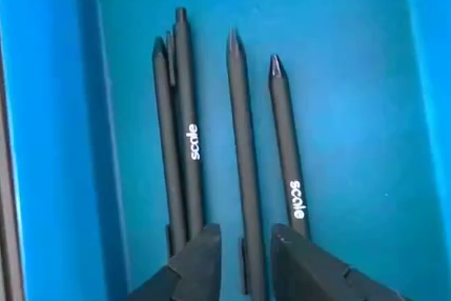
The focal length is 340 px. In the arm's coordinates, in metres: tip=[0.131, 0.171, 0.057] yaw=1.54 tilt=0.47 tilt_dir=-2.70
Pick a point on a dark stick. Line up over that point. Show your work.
Dark stick: pixel (251, 242)
Spot straight below the gripper: (264, 232)
Error right in the picture ≈ -0.006 m
Error up in the picture ≈ -0.005 m
Picture right, in the arm's axes = (cos(yaw), sin(yaw)) = (cos(1.54), sin(1.54)) = (0.031, 1.000)
Picture up, in the arm's axes = (-sin(yaw), cos(yaw)) = (-1.000, 0.031)
Move = error right × picture right + error up × picture up = -0.006 × (0.031, 1.000) + (-0.005) × (-1.000, 0.031) = (0.005, -0.006) m
Goal = tip + move = (0.131, 0.171) + (0.005, -0.006) = (0.136, 0.165) m
Length of the move = √(0.005² + (-0.006)²) = 0.008 m
Lined up already (within 0.02 m)? 0.008 < 0.02, so yes
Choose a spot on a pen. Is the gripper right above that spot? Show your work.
Pen: pixel (172, 199)
Spot straight below the gripper: (264, 232)
Error right in the picture ≈ -0.048 m
Error up in the picture ≈ 0.018 m
Picture right, in the arm's axes = (cos(yaw), sin(yaw)) = (cos(1.54), sin(1.54)) = (0.031, 1.000)
Picture up, in the arm's axes = (-sin(yaw), cos(yaw)) = (-1.000, 0.031)
Move = error right × picture right + error up × picture up = -0.048 × (0.031, 1.000) + 0.018 × (-1.000, 0.031) = (-0.019, -0.047) m
Goal = tip + move = (0.131, 0.171) + (-0.019, -0.047) = (0.112, 0.124) m
Length of the move = √((-0.019)² + (-0.047)²) = 0.051 m
Lined up (within 0.02 m)? 0.051 ≥ 0.02, so no
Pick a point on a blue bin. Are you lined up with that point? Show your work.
Blue bin: pixel (415, 66)
Spot straight below the gripper: (264, 232)
Error right in the picture ≈ 0.074 m
Error up in the picture ≈ 0.079 m
Picture right, in the arm's axes = (cos(yaw), sin(yaw)) = (cos(1.54), sin(1.54)) = (0.031, 1.000)
Picture up, in the arm's axes = (-sin(yaw), cos(yaw)) = (-1.000, 0.031)
Move = error right × picture right + error up × picture up = 0.074 × (0.031, 1.000) + 0.079 × (-1.000, 0.031) = (-0.077, 0.076) m
Goal = tip + move = (0.131, 0.171) + (-0.077, 0.076) = (0.054, 0.247) m
Length of the move = √((-0.077)² + 0.076²) = 0.108 m
Lined up (within 0.02 m)? 0.108 ≥ 0.02, so no
